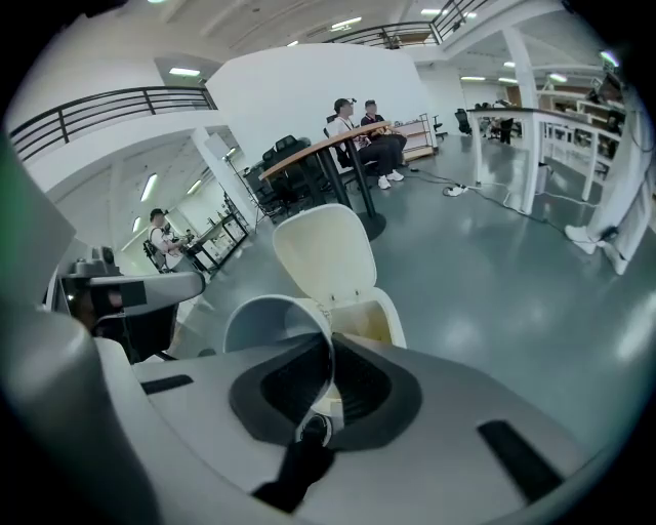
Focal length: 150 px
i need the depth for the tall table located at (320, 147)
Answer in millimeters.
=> 594 millimeters
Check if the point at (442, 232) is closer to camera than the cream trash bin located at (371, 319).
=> No
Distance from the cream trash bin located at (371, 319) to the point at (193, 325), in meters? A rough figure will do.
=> 2.04 meters
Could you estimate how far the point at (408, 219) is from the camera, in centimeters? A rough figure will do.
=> 116 centimeters
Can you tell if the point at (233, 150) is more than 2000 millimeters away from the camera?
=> Yes
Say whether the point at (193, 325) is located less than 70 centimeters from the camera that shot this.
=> No
